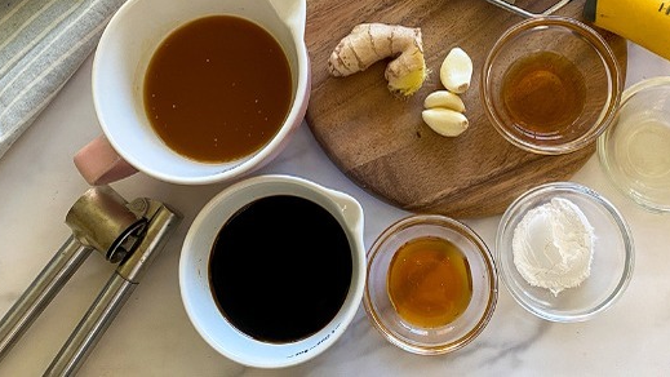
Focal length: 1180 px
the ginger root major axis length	47 millimeters
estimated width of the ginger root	32 millimeters
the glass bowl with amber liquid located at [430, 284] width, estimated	75 millimeters
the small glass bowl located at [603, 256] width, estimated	74 millimeters
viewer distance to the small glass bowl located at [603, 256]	631 millimeters
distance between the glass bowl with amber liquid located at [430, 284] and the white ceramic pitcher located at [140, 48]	197 millimeters
